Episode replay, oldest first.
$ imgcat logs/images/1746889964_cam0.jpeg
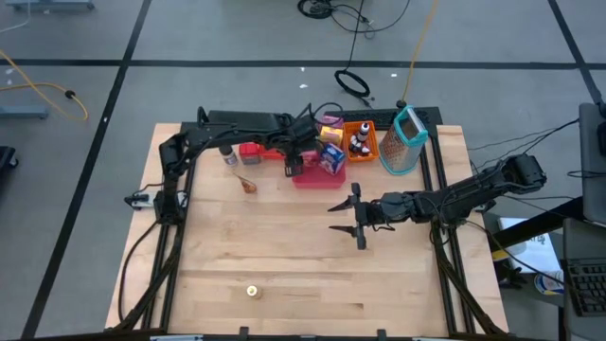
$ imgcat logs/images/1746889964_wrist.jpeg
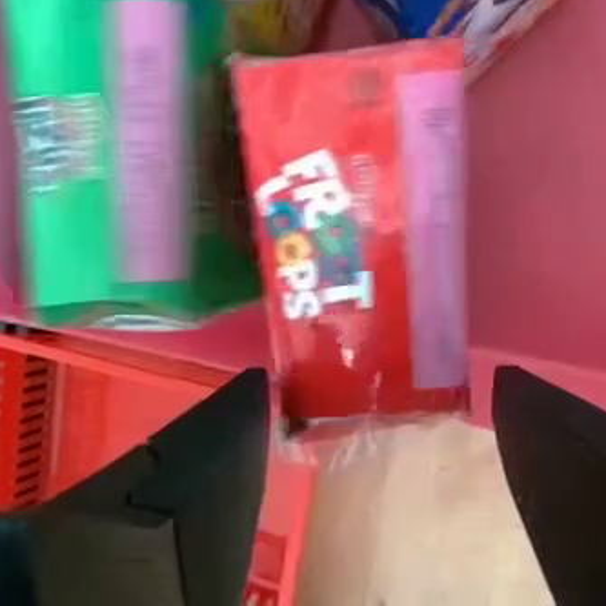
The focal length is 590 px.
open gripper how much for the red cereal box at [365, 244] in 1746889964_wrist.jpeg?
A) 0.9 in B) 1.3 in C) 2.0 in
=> B)
